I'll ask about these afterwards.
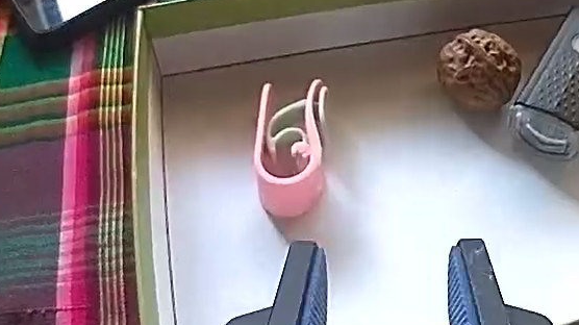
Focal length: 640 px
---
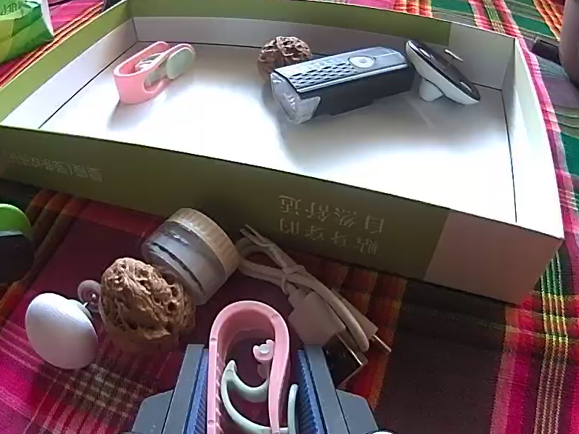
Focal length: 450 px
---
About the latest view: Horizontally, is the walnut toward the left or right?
left
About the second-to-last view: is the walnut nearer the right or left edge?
right
